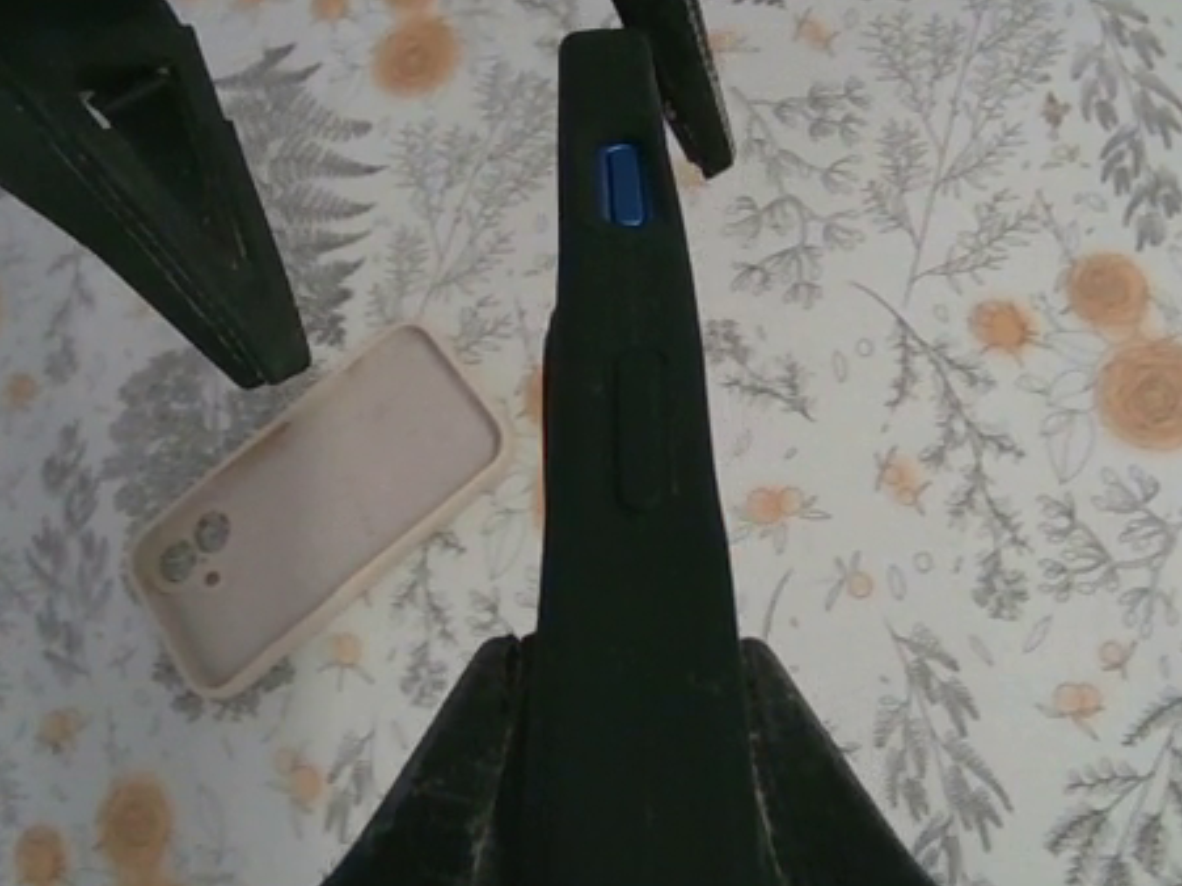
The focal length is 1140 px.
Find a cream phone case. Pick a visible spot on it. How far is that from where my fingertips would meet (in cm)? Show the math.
Where the fingertips would meet: pixel (626, 703), depth ≈ 9.5 cm
Cream phone case: pixel (357, 473), depth ≈ 44.2 cm
Forward = object depth - fingertip depth = 44.2 - 9.5 = 34.7 cm
Right of the fingertips ≈ -9.8 cm
Down from the fingertips ≈ 3.6 cm
Distance = √(forward² + right² + down²) = √(34.7² + (-9.8)² + 3.6²) = 36.2 cm
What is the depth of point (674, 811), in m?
0.061
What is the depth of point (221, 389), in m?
0.468
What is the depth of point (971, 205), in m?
0.427
